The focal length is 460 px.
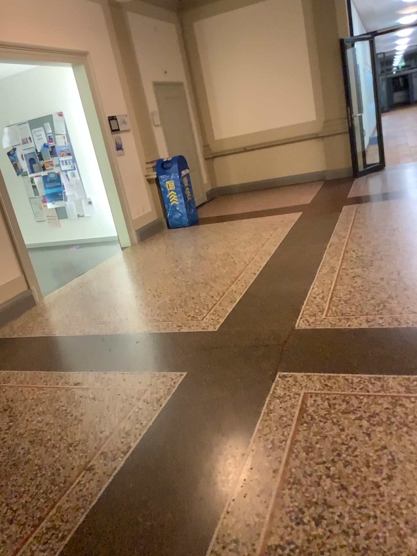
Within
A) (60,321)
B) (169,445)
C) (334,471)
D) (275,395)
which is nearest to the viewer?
(334,471)

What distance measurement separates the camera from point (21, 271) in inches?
187

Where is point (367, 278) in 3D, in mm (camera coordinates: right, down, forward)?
(1261, 48, 3635)

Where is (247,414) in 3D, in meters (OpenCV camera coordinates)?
(0.20, 0.71, 2.29)

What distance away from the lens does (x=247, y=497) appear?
1785 millimetres

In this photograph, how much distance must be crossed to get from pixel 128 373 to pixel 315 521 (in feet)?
5.36

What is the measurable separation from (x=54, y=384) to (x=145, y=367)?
61 centimetres

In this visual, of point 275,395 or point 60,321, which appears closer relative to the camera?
point 275,395

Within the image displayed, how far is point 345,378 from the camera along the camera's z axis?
94.4 inches

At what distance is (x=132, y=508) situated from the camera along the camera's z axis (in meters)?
1.85

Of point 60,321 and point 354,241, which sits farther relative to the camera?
point 354,241

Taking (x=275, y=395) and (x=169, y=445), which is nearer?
(x=169, y=445)

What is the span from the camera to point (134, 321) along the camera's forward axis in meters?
3.82

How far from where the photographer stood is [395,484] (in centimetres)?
171

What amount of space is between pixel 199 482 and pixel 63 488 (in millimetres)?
640

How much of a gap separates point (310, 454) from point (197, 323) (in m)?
1.68

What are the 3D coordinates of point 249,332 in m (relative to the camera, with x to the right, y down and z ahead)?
(0.29, 0.42, 3.16)

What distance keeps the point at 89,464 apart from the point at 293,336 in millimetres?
1450

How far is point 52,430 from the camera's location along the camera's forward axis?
2514 millimetres

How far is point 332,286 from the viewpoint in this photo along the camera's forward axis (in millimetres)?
3609

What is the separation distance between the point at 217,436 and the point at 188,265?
9.61ft

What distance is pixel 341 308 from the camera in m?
3.20

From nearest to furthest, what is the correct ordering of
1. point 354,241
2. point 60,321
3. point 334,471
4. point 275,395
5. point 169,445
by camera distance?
point 334,471
point 169,445
point 275,395
point 60,321
point 354,241
